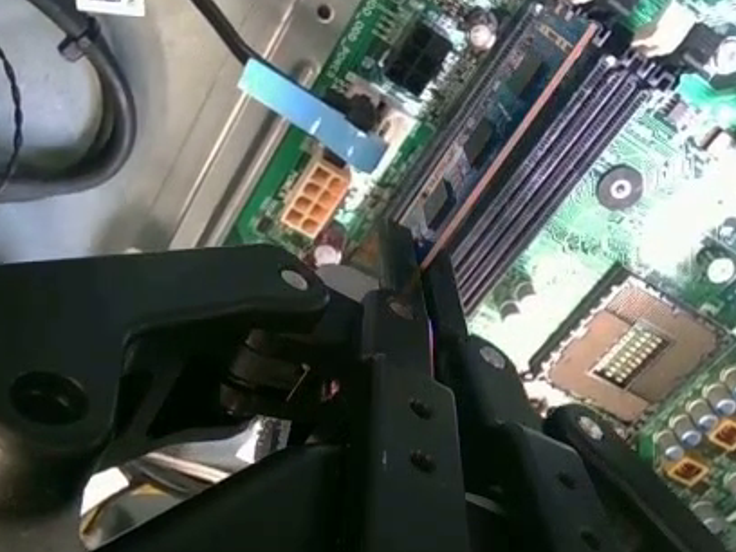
**Say how far the ram at pixel (496, 128) is from the spot at pixel (601, 83).**
2.6 centimetres

**Say how far the spot at pixel (316, 206) is from the spot at pixel (399, 473).**
10.7 centimetres

**Say how far the spot at pixel (662, 121) is from the spot at pixel (73, 147).**
15.3 centimetres

**Say how far the spot at pixel (646, 500) is from the spot at pixel (179, 300).**
7.2 centimetres

